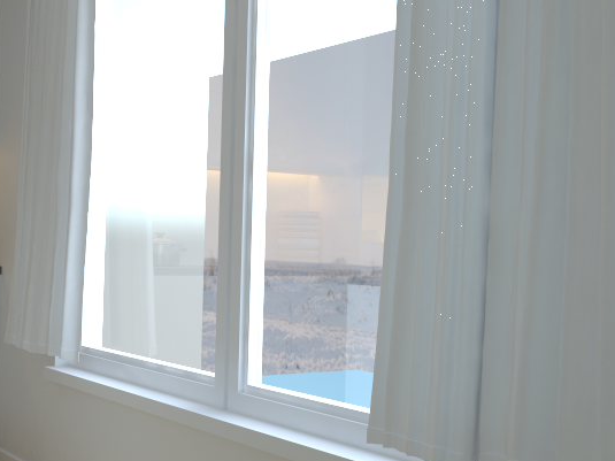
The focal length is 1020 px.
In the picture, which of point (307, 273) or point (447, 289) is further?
point (307, 273)

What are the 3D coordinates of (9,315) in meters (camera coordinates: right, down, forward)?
(-1.34, 0.38, 4.64)

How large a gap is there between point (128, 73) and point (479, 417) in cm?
247

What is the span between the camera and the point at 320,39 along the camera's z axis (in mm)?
2960

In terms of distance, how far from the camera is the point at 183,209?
3645 mm

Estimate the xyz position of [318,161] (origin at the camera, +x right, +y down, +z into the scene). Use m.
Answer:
(0.03, -0.20, 2.95)

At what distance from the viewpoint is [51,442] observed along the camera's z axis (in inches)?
173

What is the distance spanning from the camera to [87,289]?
4.35m

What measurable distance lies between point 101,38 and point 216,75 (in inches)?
41.4

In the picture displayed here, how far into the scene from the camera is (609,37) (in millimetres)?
1865

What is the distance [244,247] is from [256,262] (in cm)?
7

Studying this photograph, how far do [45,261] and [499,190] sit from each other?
2.56 meters

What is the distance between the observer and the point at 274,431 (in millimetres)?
2908

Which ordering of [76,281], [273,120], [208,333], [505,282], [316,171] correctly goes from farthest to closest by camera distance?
[76,281], [208,333], [273,120], [316,171], [505,282]

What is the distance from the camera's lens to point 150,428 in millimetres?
3598

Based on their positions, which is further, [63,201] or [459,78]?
[63,201]

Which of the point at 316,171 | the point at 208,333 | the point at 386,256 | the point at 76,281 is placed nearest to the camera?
the point at 386,256

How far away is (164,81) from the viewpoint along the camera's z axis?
380 cm

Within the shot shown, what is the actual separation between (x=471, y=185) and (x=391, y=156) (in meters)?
0.32

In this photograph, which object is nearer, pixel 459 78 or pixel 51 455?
pixel 459 78

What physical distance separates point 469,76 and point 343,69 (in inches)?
30.5

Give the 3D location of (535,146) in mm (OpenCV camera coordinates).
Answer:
(448, -165, 1988)

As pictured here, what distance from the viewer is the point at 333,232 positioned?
2.87 meters
